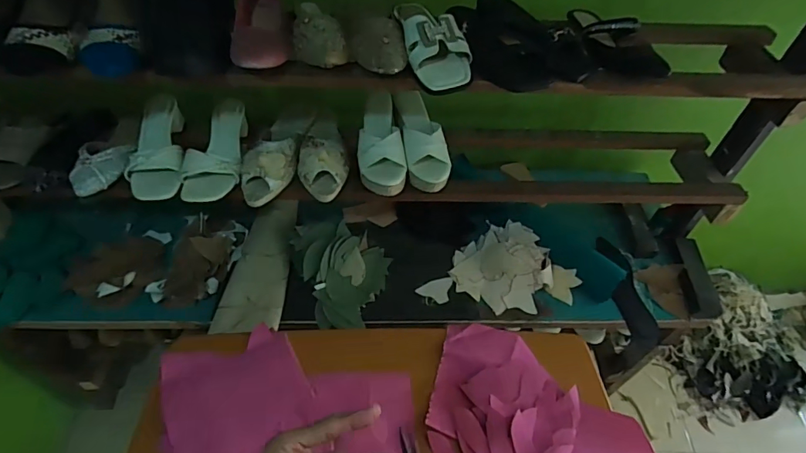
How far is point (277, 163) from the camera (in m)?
0.819
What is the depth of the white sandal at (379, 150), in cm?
85.0
